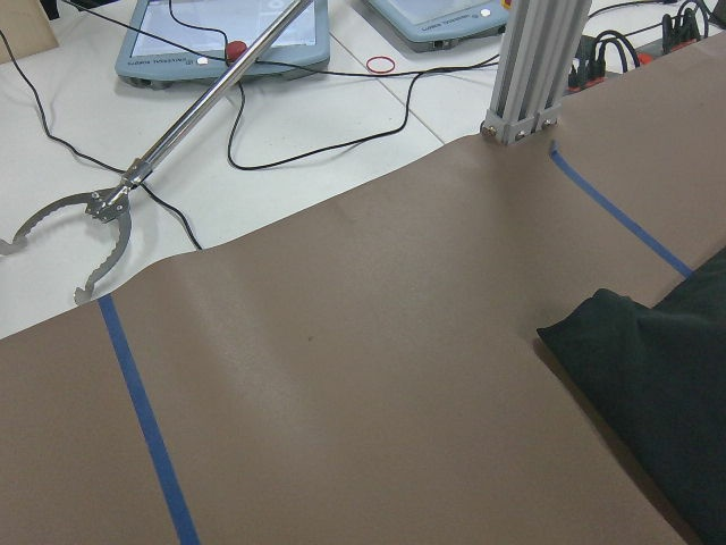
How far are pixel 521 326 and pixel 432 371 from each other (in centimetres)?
7.6

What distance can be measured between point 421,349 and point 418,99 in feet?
1.471

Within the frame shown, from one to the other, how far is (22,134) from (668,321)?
76.3cm

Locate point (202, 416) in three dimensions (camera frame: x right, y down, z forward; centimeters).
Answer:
(-10.6, 9.3, 34.8)

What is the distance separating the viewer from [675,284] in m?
0.404

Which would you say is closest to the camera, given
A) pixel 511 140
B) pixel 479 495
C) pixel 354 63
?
pixel 479 495

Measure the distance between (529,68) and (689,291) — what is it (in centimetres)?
21.4

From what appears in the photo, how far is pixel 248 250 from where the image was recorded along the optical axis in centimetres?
42.9

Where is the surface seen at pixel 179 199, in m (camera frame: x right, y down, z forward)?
(-0.213, -0.088, 0.612)

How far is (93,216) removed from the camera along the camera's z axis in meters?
0.568

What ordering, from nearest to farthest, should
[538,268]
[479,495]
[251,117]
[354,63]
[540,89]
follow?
[479,495] → [538,268] → [540,89] → [251,117] → [354,63]

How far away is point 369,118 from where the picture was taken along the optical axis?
2.270ft

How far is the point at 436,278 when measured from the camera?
16.06 inches

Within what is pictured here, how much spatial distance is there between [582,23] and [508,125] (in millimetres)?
96

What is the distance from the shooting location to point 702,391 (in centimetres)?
33.5

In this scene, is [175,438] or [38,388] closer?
[175,438]

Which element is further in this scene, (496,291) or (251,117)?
(251,117)

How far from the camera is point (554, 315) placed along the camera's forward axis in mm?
389

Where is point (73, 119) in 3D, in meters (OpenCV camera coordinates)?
(-0.388, -0.208, 0.703)

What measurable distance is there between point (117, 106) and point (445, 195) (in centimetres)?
50.9

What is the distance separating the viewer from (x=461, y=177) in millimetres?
472

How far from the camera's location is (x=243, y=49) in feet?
2.324

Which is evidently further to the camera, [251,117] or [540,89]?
[251,117]
